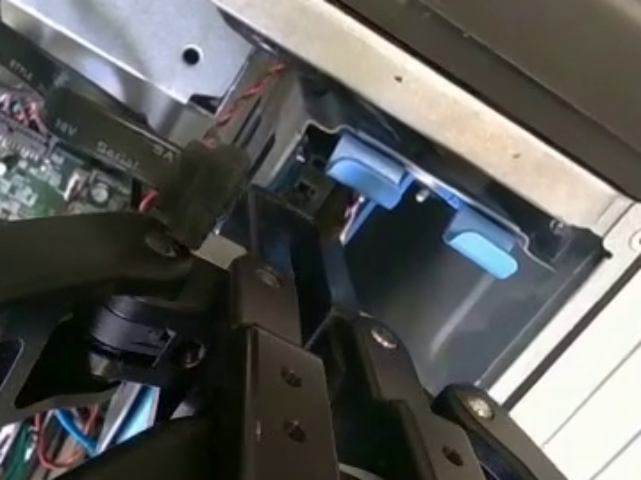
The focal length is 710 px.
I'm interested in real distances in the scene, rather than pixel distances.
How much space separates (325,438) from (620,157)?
3.49 inches

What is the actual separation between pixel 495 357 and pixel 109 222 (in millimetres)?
103

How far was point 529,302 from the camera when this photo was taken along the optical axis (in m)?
0.171

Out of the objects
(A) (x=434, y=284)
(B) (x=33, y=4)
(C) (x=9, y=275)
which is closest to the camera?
(C) (x=9, y=275)

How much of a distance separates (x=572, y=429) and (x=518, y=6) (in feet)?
0.985

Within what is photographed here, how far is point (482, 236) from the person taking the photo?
15.8 cm

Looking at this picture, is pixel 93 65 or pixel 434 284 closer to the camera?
pixel 434 284

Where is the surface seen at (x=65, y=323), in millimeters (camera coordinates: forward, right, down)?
(99, -37, 12)

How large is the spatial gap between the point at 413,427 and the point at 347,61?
0.068 metres

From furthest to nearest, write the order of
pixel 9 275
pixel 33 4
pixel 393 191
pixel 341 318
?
pixel 33 4
pixel 393 191
pixel 341 318
pixel 9 275

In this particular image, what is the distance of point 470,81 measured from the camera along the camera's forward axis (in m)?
0.134

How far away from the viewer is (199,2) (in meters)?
0.192

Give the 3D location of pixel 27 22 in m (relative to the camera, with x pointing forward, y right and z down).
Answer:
(0.273, -0.116, -0.086)

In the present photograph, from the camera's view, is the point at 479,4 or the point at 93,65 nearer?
the point at 479,4

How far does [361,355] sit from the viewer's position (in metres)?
0.117

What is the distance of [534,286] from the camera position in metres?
0.172

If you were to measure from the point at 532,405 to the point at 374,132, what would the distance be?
26.2 cm

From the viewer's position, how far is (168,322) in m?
0.107

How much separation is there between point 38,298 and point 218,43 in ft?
0.416

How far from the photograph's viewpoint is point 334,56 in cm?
13.1

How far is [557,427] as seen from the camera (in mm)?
376

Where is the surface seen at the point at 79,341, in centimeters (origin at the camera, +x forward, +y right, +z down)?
(10.3, -3.6, 1.5)
